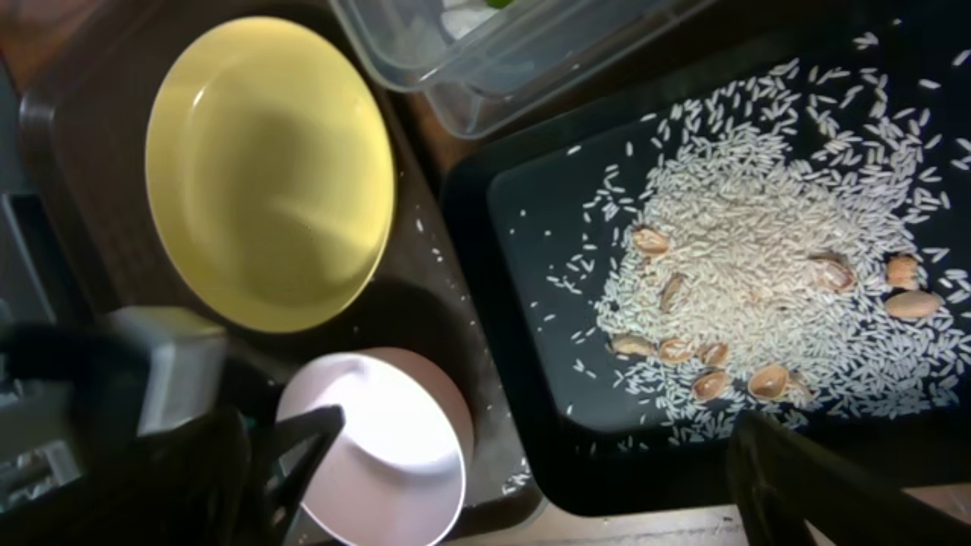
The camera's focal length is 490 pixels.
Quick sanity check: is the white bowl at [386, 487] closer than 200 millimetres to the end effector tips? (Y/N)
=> N
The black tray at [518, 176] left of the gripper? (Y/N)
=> N
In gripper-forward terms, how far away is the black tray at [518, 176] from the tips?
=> The remaining forward travel before the fingers are even with the black tray at [518, 176] is 185 millimetres.
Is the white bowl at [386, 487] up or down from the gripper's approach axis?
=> To aim directly at the white bowl at [386, 487], the end effector must shift, in its own frame, down.
